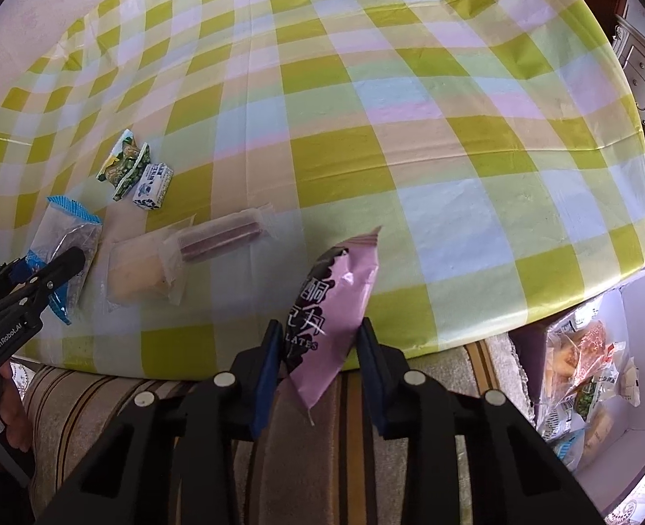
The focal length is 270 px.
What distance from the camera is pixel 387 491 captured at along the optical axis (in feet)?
0.236

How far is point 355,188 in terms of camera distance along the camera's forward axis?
0.500ft

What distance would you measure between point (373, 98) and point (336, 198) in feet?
0.311

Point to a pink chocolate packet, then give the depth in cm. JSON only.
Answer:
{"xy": [331, 306], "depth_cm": 10.7}

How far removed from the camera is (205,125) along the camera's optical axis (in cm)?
19.1

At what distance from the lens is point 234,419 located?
0.064 m

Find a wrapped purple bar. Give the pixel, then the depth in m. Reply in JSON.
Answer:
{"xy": [220, 237], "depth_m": 0.133}

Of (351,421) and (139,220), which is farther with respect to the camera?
(139,220)

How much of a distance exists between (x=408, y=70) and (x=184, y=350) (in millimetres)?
269

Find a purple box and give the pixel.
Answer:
(632, 413)

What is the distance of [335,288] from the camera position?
108 millimetres

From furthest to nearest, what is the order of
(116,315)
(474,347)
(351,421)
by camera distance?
(116,315), (474,347), (351,421)

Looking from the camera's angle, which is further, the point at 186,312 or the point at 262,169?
the point at 262,169

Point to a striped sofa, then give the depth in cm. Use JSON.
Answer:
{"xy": [133, 385], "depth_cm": 12.9}

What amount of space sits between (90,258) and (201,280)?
103 mm

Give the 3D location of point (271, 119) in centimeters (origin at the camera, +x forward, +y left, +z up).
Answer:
(18.1, 3.8, 10.6)

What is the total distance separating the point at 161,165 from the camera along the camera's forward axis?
16.4 centimetres

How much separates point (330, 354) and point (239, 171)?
129 millimetres

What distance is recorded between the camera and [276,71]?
205 millimetres

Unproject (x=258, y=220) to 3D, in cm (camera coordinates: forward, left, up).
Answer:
(14.3, 3.5, 2.2)

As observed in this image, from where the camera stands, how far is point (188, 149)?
0.604ft
